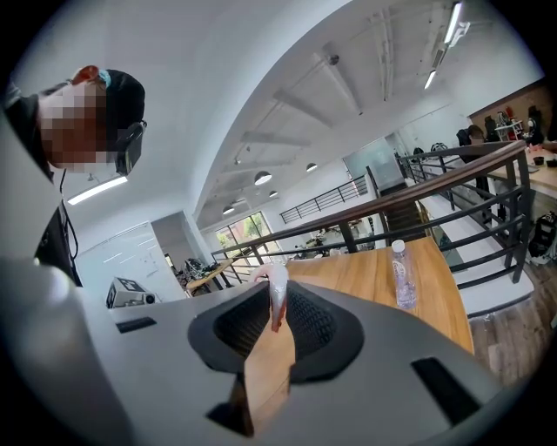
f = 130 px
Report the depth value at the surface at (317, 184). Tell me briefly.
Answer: From the lens, the surface at (317, 184) is about 5.22 m away.
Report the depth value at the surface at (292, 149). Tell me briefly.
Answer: From the lens, the surface at (292, 149) is about 3.96 m away.
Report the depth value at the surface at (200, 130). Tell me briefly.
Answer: From the lens, the surface at (200, 130) is about 1.18 m away.
